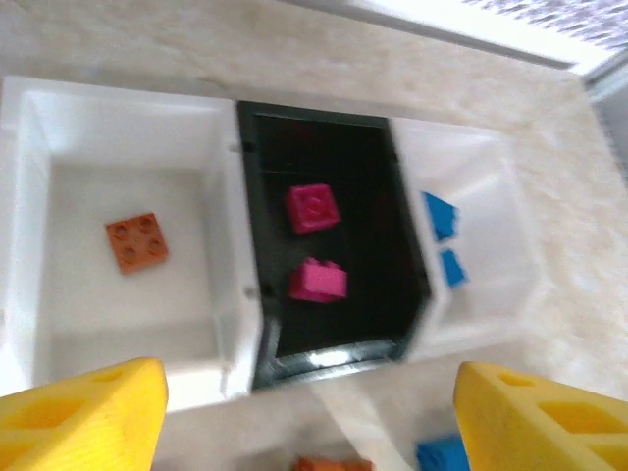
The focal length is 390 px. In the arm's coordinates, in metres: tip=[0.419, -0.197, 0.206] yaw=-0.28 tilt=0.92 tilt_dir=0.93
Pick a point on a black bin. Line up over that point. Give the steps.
Black bin: at (378, 244)
Going straight down, the gripper lands at: (199, 387)
Offset right in the picture ≈ 0.122 m
Offset up in the picture ≈ 0.104 m
Picture right, in the arm's axes = (cos(yaw), sin(yaw)) = (cos(-0.28), sin(-0.28)) = (0.961, -0.276)
Picture up, in the arm's axes = (-sin(yaw), cos(yaw)) = (0.276, 0.961)
Move = offset right * picture right + offset up * picture up = 0.122 * (0.961, -0.276) + 0.104 * (0.276, 0.961) = (0.146, 0.066) m
Goal = tip + move = (0.419, -0.197) + (0.146, 0.066) = (0.565, -0.131) m
Distance to move = sqrt(0.146^2 + 0.066^2) = 0.160 m
Lined up to begin with (within 0.02 m)? 0.160 >= 0.02, so no
